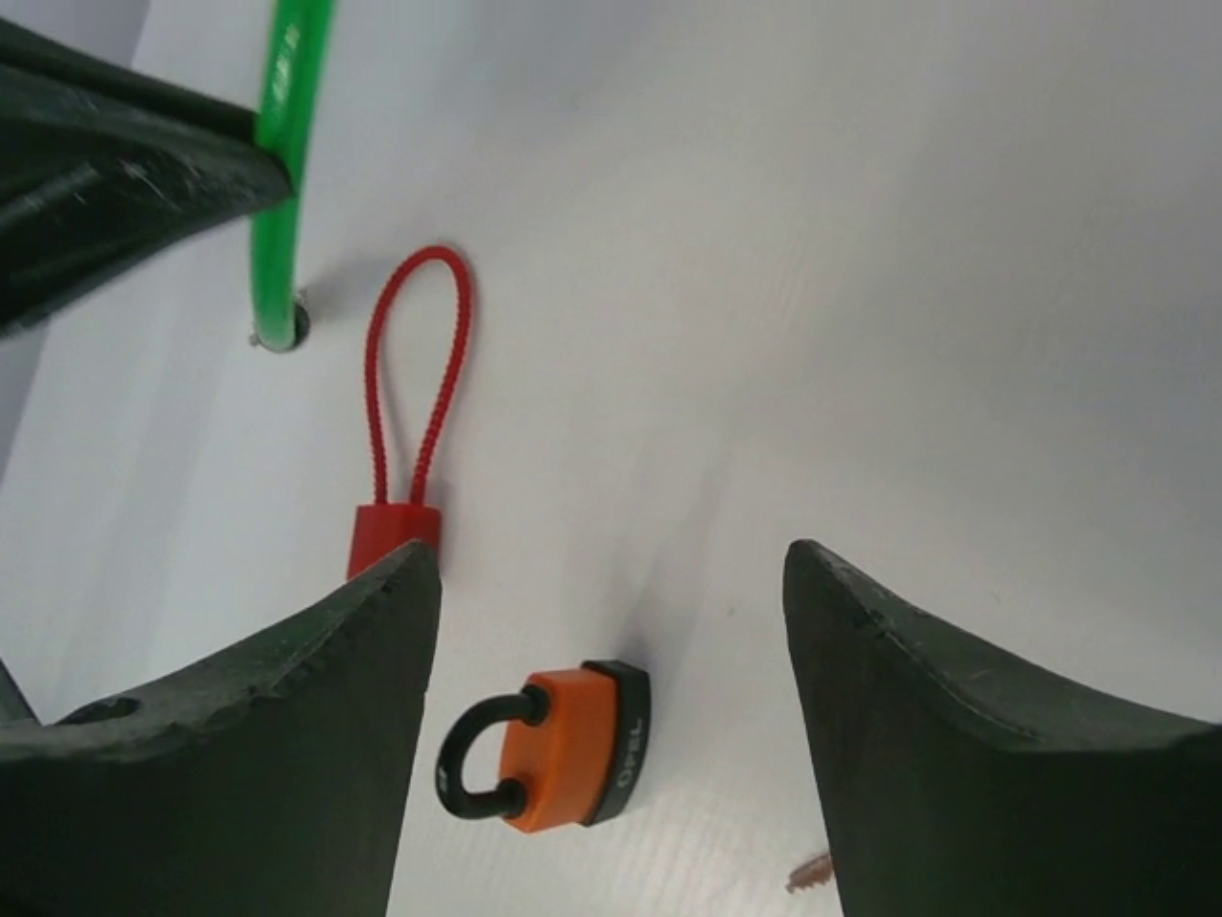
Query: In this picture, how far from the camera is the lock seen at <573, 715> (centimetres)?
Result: Roughly 22.3 centimetres.
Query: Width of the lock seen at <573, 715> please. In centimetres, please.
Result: Roughly 4.2 centimetres.
